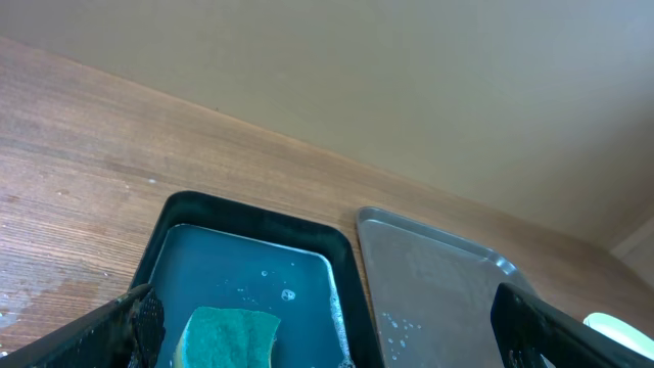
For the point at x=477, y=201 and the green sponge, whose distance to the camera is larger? the point at x=477, y=201
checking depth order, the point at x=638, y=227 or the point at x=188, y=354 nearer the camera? the point at x=188, y=354
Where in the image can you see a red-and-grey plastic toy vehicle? not in the image
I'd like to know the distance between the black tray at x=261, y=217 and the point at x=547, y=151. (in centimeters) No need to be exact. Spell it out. sixty-eight centimetres
